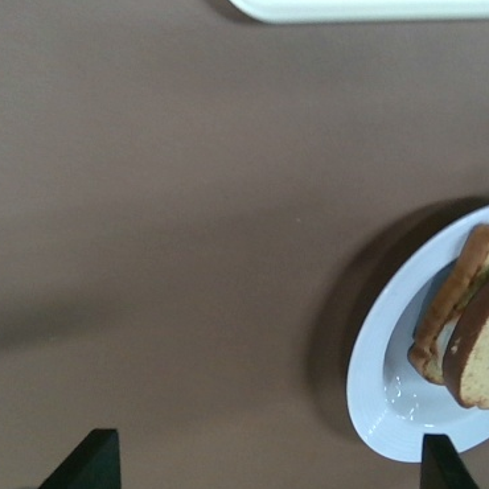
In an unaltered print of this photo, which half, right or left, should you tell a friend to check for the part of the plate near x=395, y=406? right
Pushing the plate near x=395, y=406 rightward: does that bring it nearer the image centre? no
